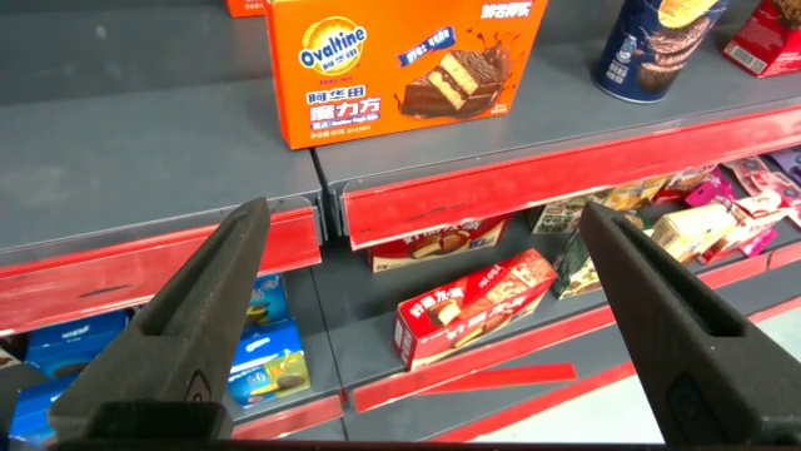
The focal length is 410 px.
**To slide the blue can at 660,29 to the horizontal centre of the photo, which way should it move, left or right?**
Left.

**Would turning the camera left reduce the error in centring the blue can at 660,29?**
No.

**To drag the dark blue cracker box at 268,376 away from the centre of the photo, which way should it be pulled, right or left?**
Left.

